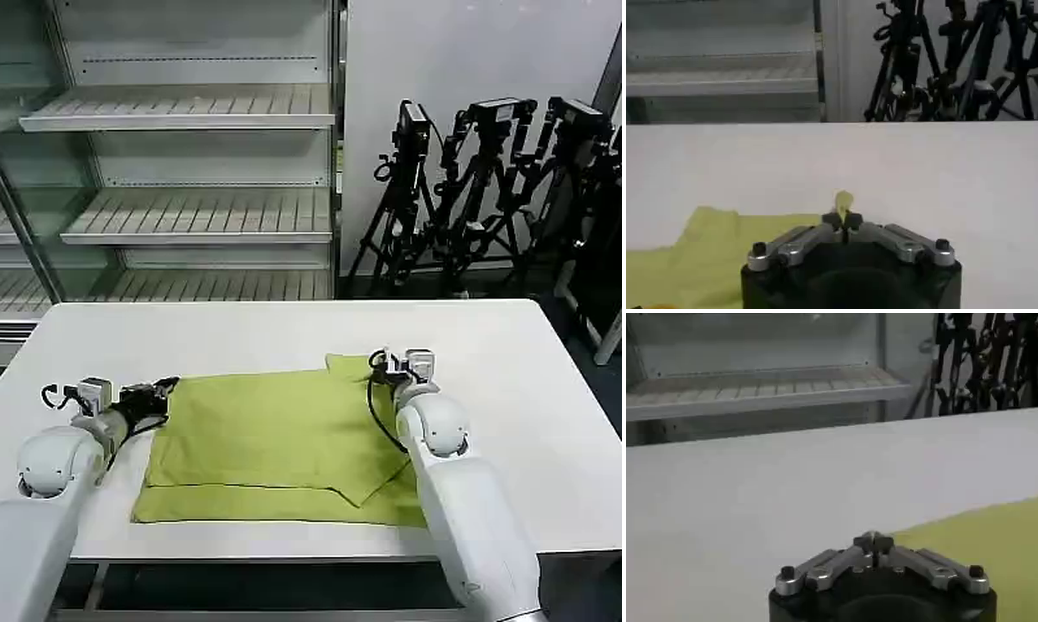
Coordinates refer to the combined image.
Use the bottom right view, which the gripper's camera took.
From the camera, how far is the shirt located at <1036, 561>? Measure in millimeters. -> Roughly 192 millimetres.
Find the distance between point <805, 372> and point <1028, 400>. Measure in millimeters. -> Approximately 1006 millimetres.
I'd like the distance from the camera to point <1028, 400>. Measure in millimeters. -> Approximately 1228 millimetres.
Is point <1022, 341> less than 2000 millimetres away from where the picture was taken? True or false? -> True
Is point <715, 587> farther from the camera than point <751, 360>, or is it the other way around? -> Point <751, 360> is more distant.
I need to know: is point <805, 372> nearer the camera than point <790, 402> is? True or false? -> False
